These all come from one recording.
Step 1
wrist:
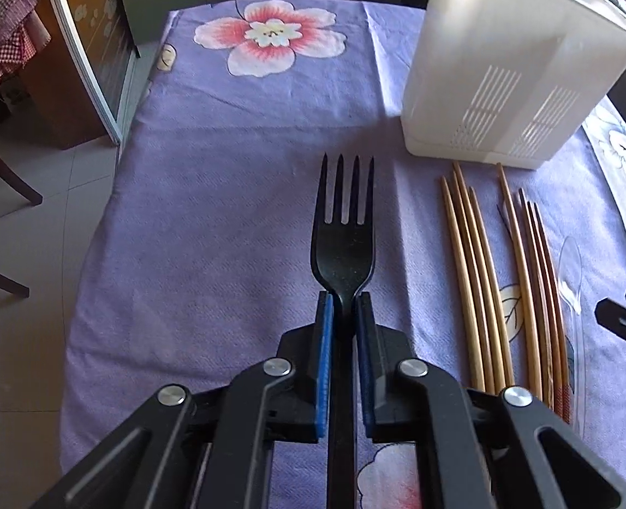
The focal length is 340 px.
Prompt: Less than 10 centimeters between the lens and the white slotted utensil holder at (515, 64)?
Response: nope

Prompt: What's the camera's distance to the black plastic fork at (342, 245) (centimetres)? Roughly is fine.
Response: The depth is 13 centimeters.

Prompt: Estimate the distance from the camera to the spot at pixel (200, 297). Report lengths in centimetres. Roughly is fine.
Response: That's 19 centimeters.

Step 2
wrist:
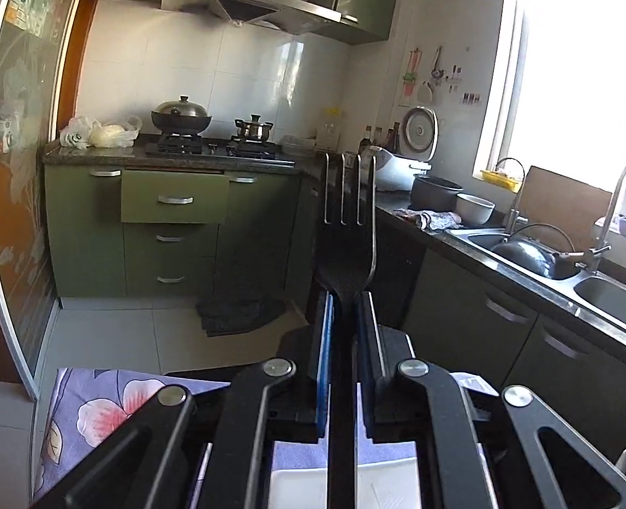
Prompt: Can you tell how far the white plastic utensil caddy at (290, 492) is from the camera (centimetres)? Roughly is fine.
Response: The white plastic utensil caddy at (290, 492) sits about 15 centimeters away.

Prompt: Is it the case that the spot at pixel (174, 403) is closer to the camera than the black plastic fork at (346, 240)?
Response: yep

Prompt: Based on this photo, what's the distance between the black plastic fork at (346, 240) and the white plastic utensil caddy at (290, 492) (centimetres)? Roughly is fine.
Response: Approximately 14 centimeters.

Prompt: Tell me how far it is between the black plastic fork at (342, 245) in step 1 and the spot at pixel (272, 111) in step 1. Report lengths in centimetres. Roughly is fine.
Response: Best guess: 17 centimeters.

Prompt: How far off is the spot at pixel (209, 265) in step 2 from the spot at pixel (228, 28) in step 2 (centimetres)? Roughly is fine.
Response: About 137 centimeters.

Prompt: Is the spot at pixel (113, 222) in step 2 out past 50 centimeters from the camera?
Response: yep

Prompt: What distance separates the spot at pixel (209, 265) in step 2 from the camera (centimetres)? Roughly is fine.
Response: Maybe 162 centimeters.

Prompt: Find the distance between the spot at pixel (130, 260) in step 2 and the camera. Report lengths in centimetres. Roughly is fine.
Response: Looks like 143 centimeters.

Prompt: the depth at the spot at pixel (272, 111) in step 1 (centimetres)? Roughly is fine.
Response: It's 25 centimeters away.

